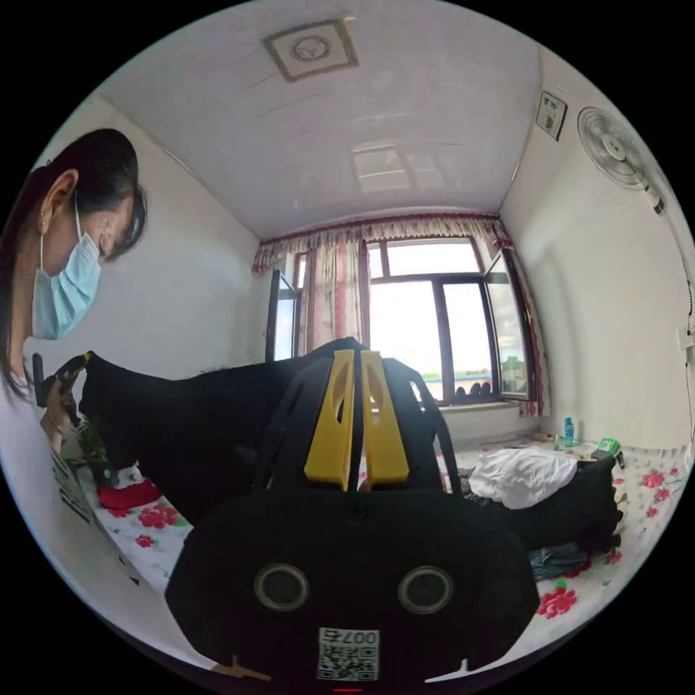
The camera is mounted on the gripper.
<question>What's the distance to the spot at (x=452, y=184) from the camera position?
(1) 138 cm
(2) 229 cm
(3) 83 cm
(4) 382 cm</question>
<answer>1</answer>
